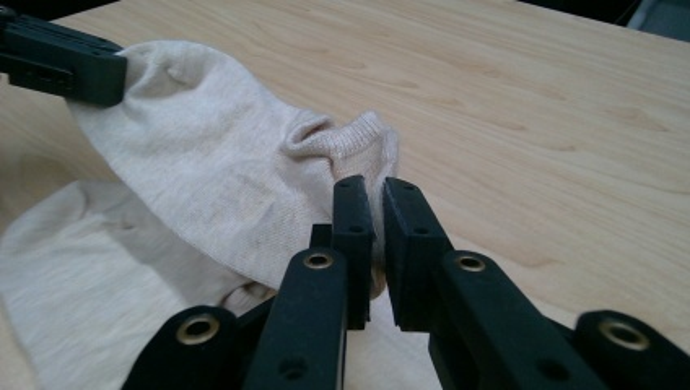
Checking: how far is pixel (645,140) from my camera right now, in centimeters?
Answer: 23.3 centimeters
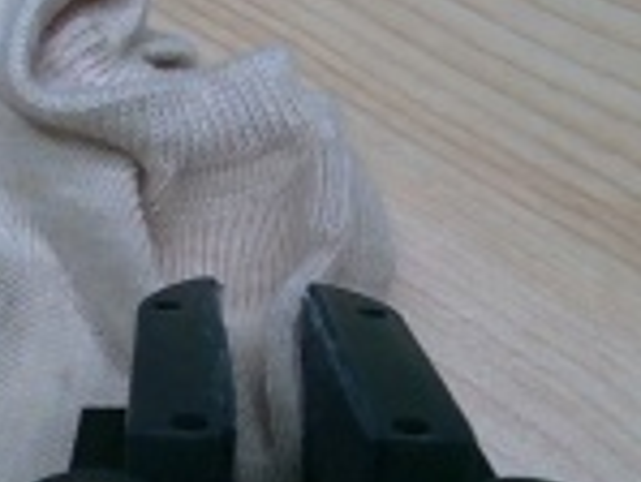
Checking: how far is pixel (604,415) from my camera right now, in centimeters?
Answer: 12.7 centimeters
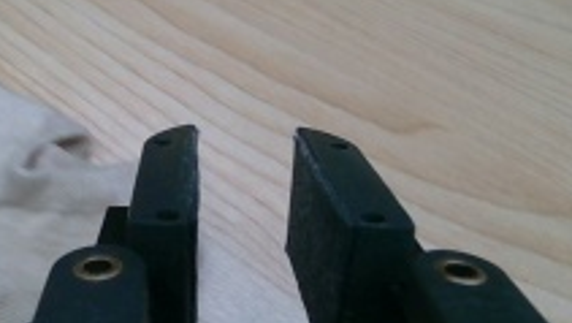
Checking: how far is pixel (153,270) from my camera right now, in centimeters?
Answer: 7.5 centimeters
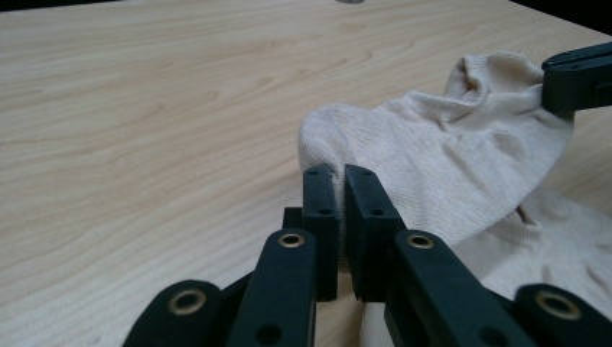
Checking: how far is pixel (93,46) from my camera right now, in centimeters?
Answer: 29.1 centimeters
